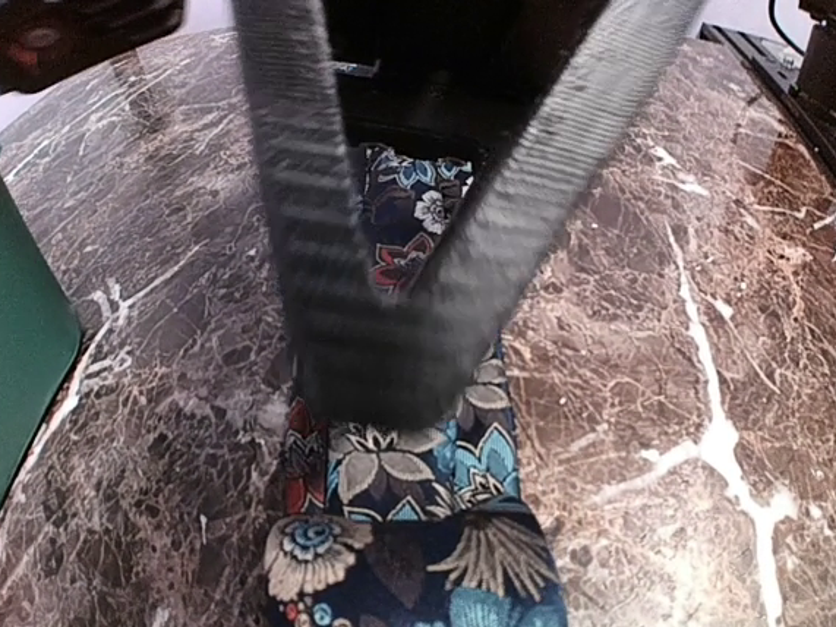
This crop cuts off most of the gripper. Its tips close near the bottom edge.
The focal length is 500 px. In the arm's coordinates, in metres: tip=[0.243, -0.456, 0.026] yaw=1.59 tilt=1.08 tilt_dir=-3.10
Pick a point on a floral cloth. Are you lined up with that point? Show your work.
Floral cloth: pixel (415, 585)
Where the gripper would land if lowered straight down: (422, 619)
Error right in the image ≈ 0.001 m
Error up in the image ≈ -0.001 m
Image right, in the arm's axes = (cos(yaw), sin(yaw)) = (cos(1.59), sin(1.59)) = (-0.019, 1.000)
Image up, in the arm's axes = (-sin(yaw), cos(yaw)) = (-1.000, -0.019)
Move = error right × image right + error up × image up = 0.001 × (-0.019, 1.000) + (-0.001) × (-1.000, -0.019) = (0.001, 0.001) m
Goal = tip + move = (0.243, -0.456) + (0.001, 0.001) = (0.244, -0.455) m
Distance to move = √(0.001² + 0.001²) = 0.001 m
Lined up (within 0.02 m)? 0.001 < 0.02, so yes
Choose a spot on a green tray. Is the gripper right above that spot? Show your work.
Green tray: pixel (18, 330)
Where the gripper would land if lowered straight down: (422, 619)
Error right in the image ≈ -0.131 m
Error up in the image ≈ 0.074 m
Image right, in the arm's axes = (cos(yaw), sin(yaw)) = (cos(1.59), sin(1.59)) = (-0.019, 1.000)
Image up, in the arm's axes = (-sin(yaw), cos(yaw)) = (-1.000, -0.019)
Move = error right × image right + error up × image up = -0.131 × (-0.019, 1.000) + 0.074 × (-1.000, -0.019) = (-0.072, -0.132) m
Goal = tip + move = (0.243, -0.456) + (-0.072, -0.132) = (0.171, -0.588) m
Distance to move = √((-0.072)² + (-0.132)²) = 0.150 m
Lined up (within 0.02 m)? 0.150 ≥ 0.02, so no
